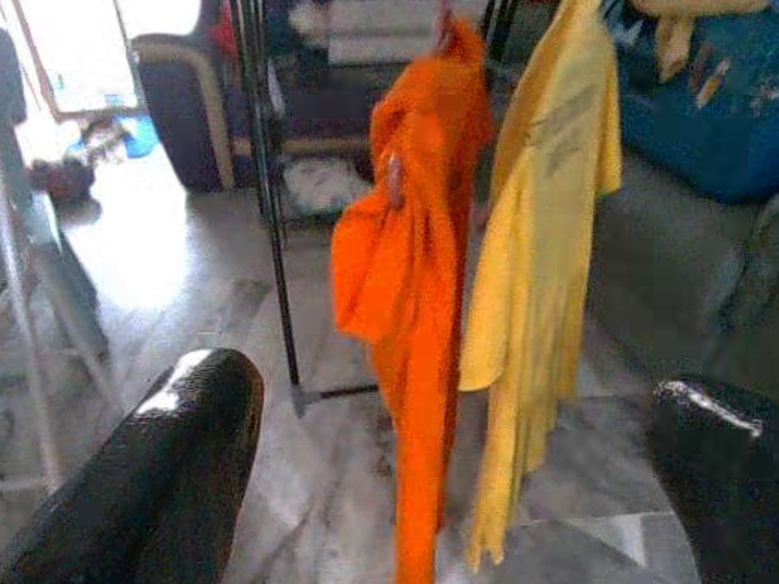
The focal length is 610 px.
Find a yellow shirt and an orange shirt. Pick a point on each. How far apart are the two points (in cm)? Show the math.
Yellow shirt: at (558, 147), depth ≈ 53.0 cm
Orange shirt: at (399, 256), depth ≈ 48.9 cm
Difference across the image ≈ 17.2 cm
Depth difference = 53.0 − 48.9 = 4.1 cm
Total distance = √(difference across the image² + depth difference²) = √(17.2² + 4.1²) = 17.7 cm
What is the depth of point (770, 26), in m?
0.851
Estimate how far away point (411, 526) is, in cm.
70.3
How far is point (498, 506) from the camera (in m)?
0.712
